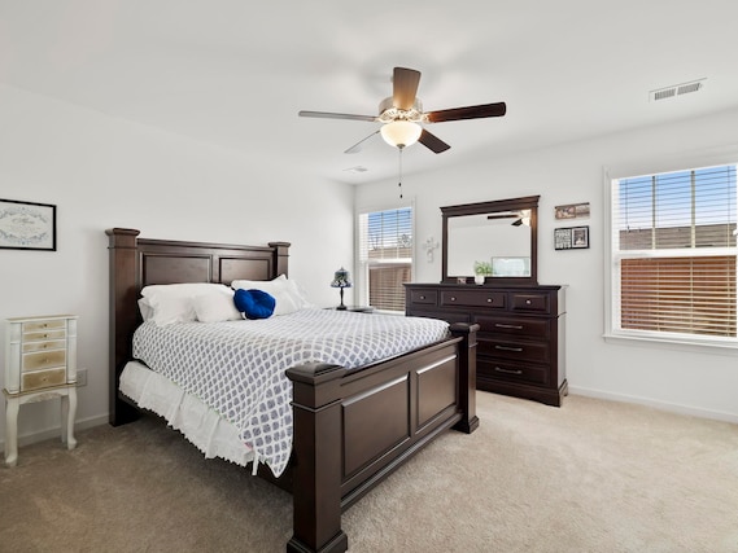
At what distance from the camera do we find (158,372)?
9.26 ft

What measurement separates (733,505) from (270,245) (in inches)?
169

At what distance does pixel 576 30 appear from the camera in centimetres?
205

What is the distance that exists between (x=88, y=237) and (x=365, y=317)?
2.38m

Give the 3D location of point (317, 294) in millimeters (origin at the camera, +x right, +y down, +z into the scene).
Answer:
(-693, 247, 5108)

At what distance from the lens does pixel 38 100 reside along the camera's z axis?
294 cm

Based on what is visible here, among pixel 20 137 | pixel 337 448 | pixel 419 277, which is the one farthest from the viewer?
pixel 419 277

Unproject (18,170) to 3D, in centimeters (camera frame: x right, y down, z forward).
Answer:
(-257, -78, 286)

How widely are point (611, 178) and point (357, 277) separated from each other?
345 cm

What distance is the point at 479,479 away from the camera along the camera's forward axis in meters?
2.21

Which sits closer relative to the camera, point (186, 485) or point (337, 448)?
point (337, 448)

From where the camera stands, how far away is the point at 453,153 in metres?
4.19

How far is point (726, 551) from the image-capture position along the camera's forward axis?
5.25 feet

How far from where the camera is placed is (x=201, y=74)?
2.60m

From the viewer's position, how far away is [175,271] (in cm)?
362

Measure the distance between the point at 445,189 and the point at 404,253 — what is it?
3.42 feet

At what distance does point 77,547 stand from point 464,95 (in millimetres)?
3462

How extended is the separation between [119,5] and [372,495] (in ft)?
9.55

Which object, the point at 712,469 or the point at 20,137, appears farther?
the point at 20,137

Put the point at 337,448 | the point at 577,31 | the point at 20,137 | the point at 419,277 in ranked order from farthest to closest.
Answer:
the point at 419,277
the point at 20,137
the point at 577,31
the point at 337,448

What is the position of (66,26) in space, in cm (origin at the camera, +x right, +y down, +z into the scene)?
(-166, -138, 213)

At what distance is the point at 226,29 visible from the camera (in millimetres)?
2125

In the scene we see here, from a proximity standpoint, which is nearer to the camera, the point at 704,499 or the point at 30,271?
the point at 704,499
